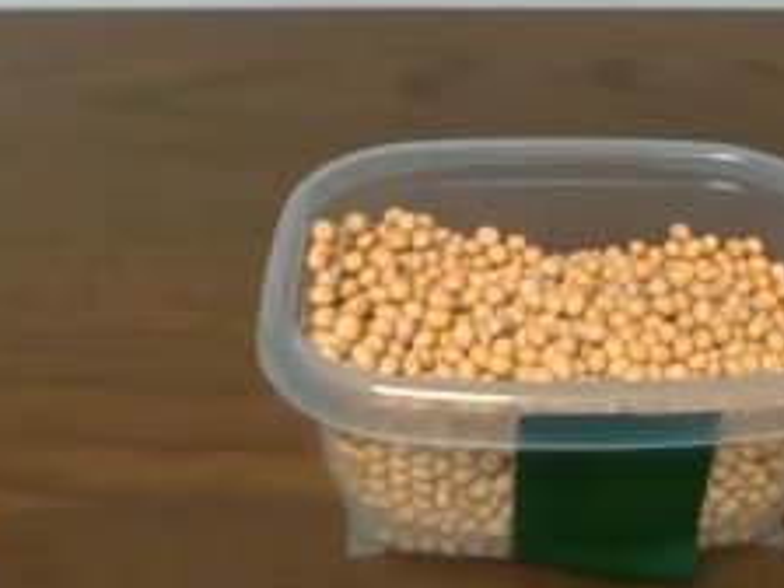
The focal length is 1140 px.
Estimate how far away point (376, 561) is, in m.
0.30
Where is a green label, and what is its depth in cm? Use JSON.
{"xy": [607, 498], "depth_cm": 27.1}
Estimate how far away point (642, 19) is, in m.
0.62
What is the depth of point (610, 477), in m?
0.27
